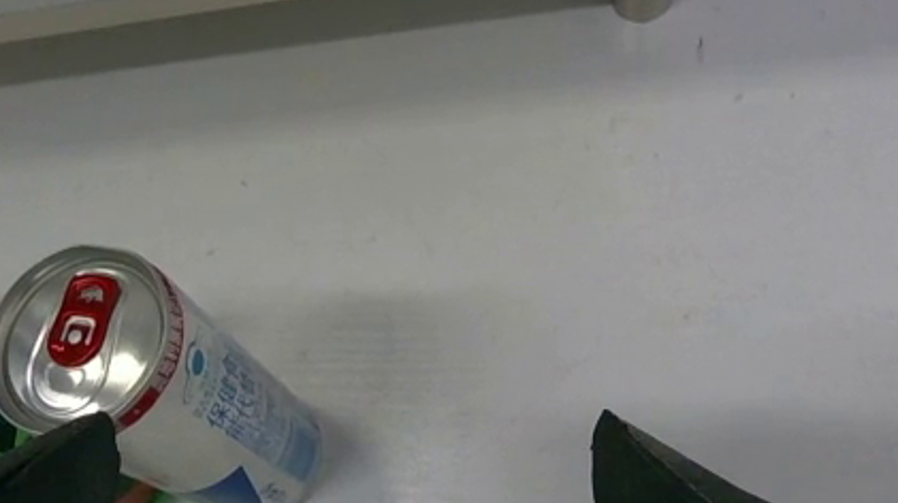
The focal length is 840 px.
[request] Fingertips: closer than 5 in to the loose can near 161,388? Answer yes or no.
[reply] yes
